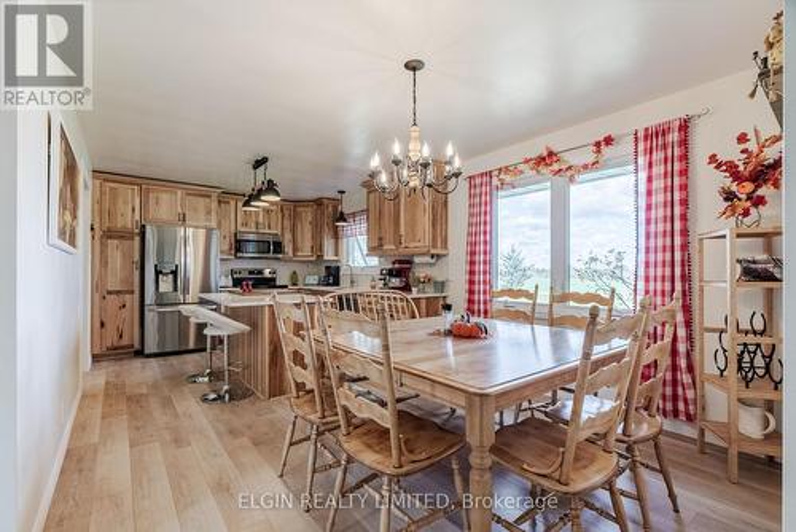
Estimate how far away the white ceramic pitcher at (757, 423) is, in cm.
214.1
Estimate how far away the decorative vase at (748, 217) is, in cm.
231.4
